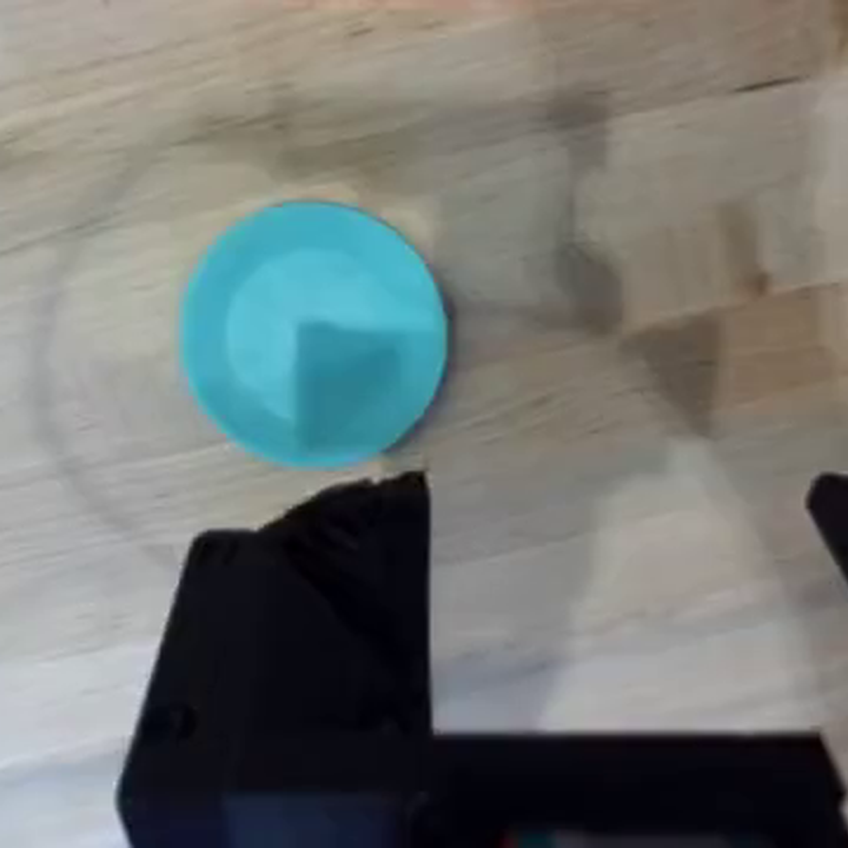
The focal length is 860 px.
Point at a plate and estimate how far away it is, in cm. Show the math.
Pixel: (314, 330)
Edge pixels: (180, 335), (446, 335)
Size in the image = 446 − 180 = 266 px
Physical size ≈ 11.4 cm
Depth = focal length × physical size / size in the image = 860 × 11.4 / 266 = 36.9 cm
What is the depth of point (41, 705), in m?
0.405
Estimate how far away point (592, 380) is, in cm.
39.3
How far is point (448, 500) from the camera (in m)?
0.400
